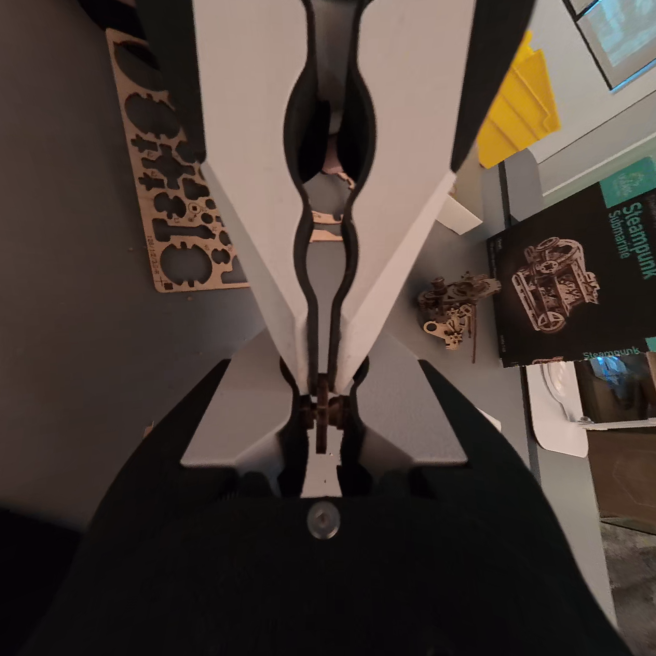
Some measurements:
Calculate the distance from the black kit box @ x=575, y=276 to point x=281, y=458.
387 mm.
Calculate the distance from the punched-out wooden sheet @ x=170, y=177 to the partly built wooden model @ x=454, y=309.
255 mm.
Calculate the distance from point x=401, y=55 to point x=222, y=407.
96 mm.
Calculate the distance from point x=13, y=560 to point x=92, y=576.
111 mm.
